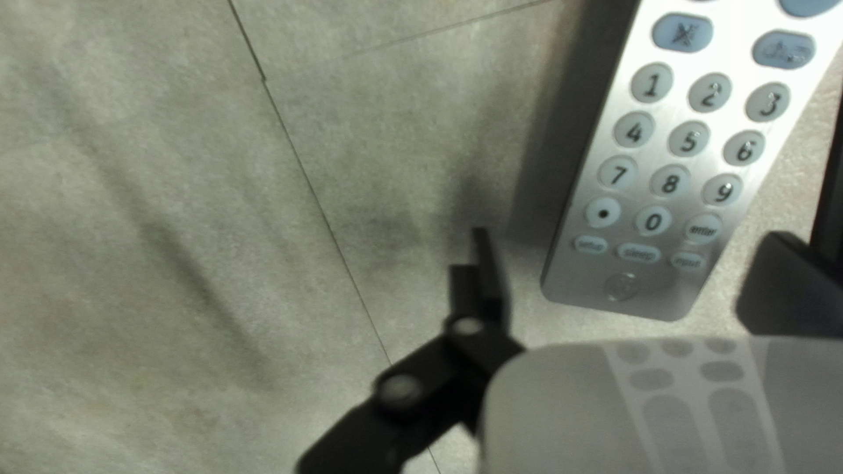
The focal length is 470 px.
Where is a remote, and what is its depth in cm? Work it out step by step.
Pixel: (646, 198)
Edges: (600, 115), (765, 175)
Size in the image = sqrt((765 - 600)^2 + (175 - 115)^2) = 176 px
True size ≈ 4.6 cm
Distance = focal length * true size / size in the image = 470 * 4.6 / 176 = 12.3 cm
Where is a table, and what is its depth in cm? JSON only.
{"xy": [377, 157], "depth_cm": 15.9}
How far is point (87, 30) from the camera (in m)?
0.144
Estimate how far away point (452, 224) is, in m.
0.171
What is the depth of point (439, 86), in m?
0.143
